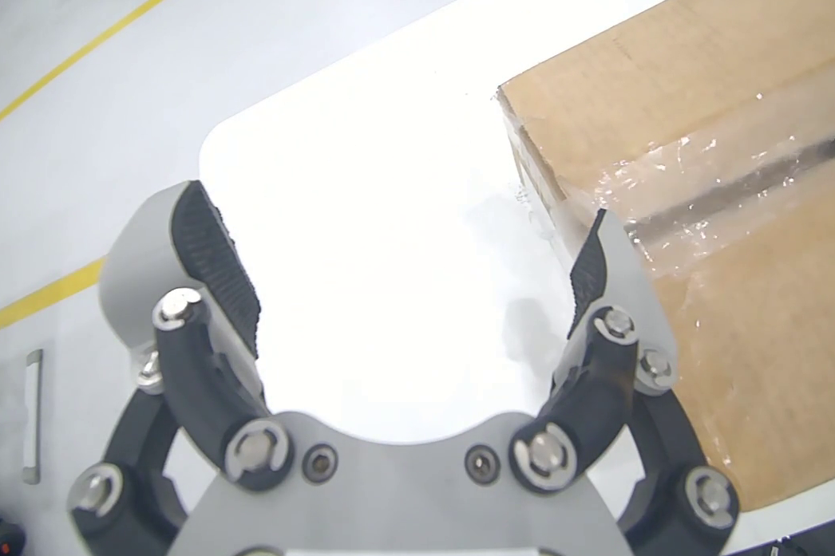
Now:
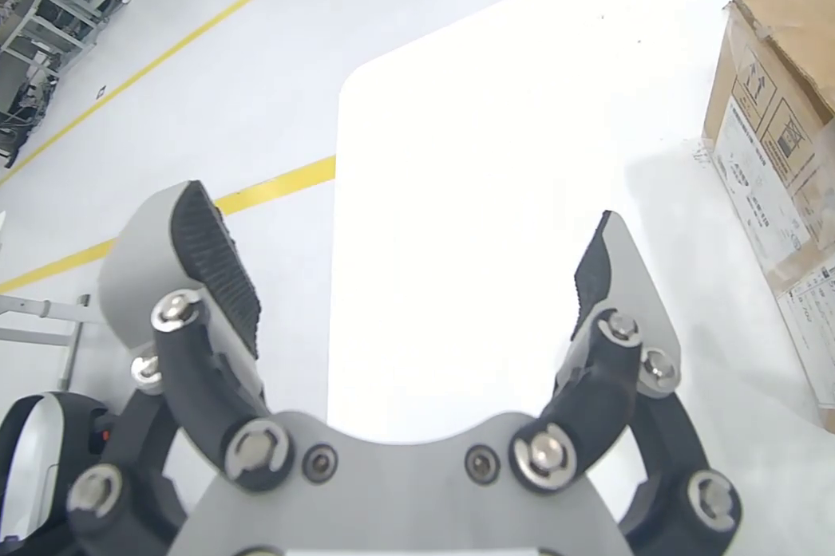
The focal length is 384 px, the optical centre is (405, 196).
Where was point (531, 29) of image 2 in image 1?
[375, 85]
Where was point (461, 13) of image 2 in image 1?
[337, 44]
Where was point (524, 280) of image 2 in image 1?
[389, 331]
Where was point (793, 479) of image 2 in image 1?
[626, 479]
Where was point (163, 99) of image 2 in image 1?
[17, 153]
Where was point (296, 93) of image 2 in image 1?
[173, 135]
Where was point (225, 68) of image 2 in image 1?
[89, 112]
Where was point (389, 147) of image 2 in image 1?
[254, 211]
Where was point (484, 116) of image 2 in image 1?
[341, 172]
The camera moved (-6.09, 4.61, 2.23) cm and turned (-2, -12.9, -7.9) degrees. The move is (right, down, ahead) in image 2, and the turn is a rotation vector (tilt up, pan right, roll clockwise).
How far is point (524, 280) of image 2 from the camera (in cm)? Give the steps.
Match in image 1: (389, 331)
Lens distortion: small
Corrected for the turn = (389, 331) rotated by (2, 12.9, 7.9) degrees = (458, 320)
Parallax in x = 458 - 524 = -66 px
Pixels from centre = 458 - 405 = 53 px
Depth = (focal length · move right - pixels from centre · move ahead) / parallax = (384 · (-6.09) - 53 · 2.23) / (-66) = (-2338.56 - 118.19) / (-66) = -2456.75 / (-66) = 37.2 cm
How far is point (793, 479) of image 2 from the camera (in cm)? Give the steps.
Match in image 1: (626, 479)
Lens distortion: too large to triangulate
Estimated depth ≈ 22.5 cm
